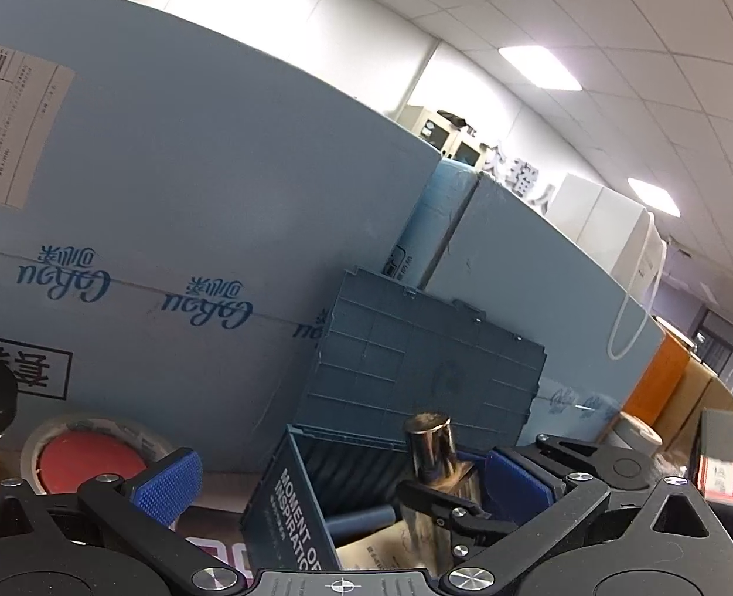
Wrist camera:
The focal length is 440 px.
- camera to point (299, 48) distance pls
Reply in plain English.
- 324.0 centimeters from the camera.
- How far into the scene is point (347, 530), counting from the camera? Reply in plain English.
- Maybe 26.6 centimeters.
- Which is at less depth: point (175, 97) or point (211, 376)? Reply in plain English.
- Point (175, 97) is nearer.
